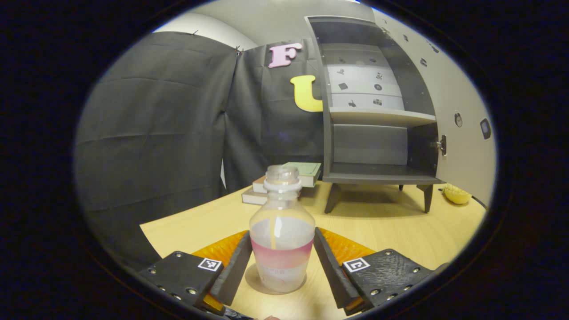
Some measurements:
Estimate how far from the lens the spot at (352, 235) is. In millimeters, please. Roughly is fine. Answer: The estimated depth of the spot at (352, 235) from the camera is 276 millimeters.
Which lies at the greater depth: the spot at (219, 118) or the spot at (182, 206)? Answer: Between the spot at (219, 118) and the spot at (182, 206), the greater distance from the camera belongs to the spot at (219, 118).
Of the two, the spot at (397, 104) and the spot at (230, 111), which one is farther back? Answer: Between the spot at (397, 104) and the spot at (230, 111), the one lying at greater depth is the spot at (230, 111).
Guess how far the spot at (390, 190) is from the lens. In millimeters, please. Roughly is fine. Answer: The z-distance from the camera to the spot at (390, 190) is 528 millimeters.
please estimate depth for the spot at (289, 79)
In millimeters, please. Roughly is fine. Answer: Measured from the camera, the spot at (289, 79) is 790 millimeters away.
